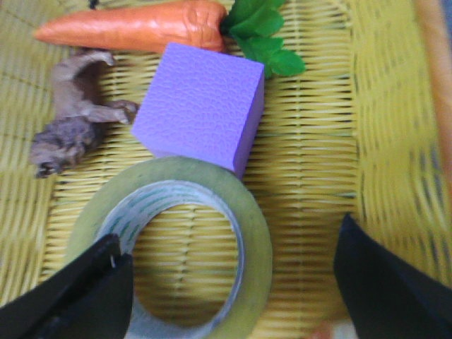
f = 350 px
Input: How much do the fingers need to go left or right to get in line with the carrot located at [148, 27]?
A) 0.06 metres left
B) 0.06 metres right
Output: A) 0.06 metres left
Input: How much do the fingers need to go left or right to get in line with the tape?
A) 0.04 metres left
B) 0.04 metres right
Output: A) 0.04 metres left
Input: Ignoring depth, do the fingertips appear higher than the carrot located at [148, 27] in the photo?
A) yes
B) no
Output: B) no
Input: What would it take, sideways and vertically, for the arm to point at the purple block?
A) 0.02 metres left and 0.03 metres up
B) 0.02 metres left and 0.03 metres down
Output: A) 0.02 metres left and 0.03 metres up
